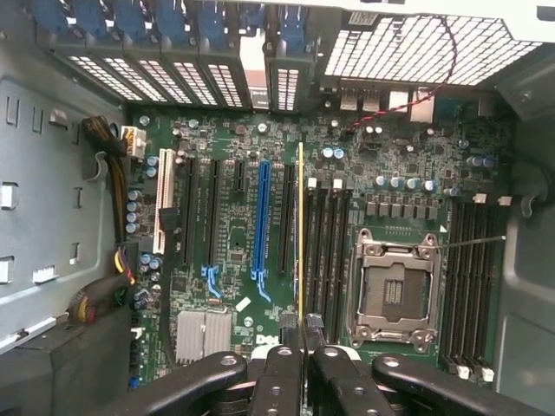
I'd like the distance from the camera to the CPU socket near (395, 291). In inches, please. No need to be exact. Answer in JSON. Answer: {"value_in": 11}
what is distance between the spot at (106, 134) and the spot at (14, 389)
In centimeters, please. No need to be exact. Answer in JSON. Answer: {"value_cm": 15}
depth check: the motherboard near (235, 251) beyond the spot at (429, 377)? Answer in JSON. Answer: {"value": true}
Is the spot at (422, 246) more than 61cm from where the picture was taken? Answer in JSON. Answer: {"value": false}
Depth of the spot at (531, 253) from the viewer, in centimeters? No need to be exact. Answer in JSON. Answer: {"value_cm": 27}
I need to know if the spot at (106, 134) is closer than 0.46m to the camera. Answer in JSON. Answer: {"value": true}
